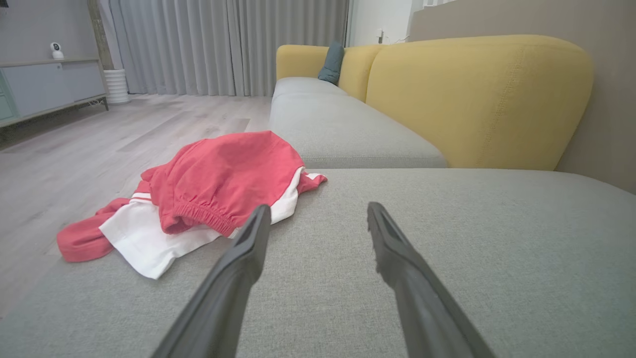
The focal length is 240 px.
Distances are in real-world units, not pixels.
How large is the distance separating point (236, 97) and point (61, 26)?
1859 mm

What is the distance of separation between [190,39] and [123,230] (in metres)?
3.83

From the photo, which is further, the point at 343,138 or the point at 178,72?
the point at 178,72

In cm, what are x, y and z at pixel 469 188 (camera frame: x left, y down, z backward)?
(-27.5, -0.3, -43.7)

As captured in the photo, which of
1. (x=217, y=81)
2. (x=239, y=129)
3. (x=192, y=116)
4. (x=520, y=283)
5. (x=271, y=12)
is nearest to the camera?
(x=520, y=283)

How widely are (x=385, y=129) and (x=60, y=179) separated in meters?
1.57

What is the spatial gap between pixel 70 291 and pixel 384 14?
102.28 inches

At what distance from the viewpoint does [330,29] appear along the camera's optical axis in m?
3.33

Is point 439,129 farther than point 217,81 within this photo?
No

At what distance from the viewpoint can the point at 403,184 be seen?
0.44m

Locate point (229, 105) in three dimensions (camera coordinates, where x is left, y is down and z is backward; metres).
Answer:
(1.060, -1.005, -2.886)

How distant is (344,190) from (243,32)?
3.68 m

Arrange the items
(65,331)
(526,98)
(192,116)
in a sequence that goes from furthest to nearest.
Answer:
(192,116), (526,98), (65,331)

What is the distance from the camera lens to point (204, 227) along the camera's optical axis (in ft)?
0.99

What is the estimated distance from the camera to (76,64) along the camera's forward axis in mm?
2009

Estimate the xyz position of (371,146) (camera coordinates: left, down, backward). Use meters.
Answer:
(-0.158, -0.128, -0.720)

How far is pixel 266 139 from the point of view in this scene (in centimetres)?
39.8

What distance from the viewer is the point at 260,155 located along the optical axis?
381mm

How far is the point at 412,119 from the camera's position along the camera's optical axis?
1031mm

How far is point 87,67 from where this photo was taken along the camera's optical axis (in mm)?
2146

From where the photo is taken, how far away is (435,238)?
30.9 centimetres

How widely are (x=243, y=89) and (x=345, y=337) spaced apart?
152.68 inches

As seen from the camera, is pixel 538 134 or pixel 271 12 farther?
pixel 271 12
